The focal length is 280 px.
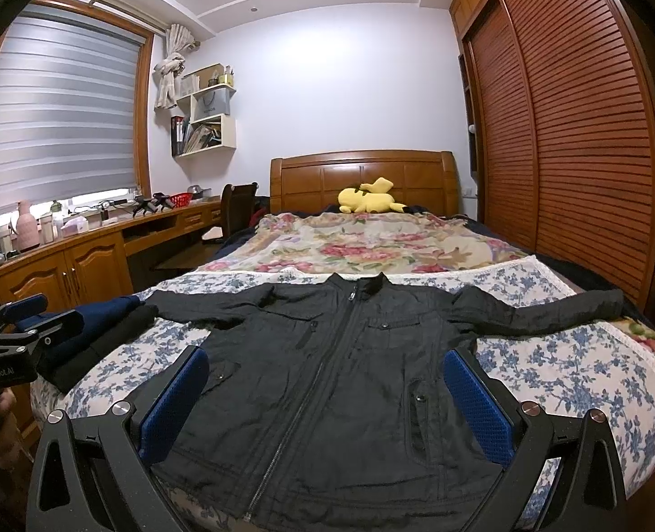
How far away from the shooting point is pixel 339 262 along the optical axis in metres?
0.94

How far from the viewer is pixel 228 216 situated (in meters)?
1.37

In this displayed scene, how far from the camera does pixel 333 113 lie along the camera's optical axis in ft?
6.12

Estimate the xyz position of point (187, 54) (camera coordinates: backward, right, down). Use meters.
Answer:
(-1.795, -1.301, -1.973)

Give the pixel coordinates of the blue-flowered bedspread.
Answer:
(567,367)

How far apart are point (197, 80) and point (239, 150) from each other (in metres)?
0.77

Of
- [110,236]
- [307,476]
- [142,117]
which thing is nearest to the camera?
[307,476]

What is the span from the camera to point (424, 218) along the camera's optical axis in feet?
5.06

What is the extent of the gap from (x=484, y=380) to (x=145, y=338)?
58.5 centimetres

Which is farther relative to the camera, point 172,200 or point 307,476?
point 172,200

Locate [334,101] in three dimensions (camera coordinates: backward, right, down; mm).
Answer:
(-1839, 51, -1227)

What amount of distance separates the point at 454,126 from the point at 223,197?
1.67 meters

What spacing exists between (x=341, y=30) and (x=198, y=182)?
1.77 m

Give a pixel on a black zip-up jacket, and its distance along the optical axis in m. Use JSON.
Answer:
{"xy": [337, 376], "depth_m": 0.310}

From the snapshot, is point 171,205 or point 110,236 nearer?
point 110,236

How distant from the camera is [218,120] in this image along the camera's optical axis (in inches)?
70.75

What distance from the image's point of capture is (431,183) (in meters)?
1.80

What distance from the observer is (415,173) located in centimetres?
180.8

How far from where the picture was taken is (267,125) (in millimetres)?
1950
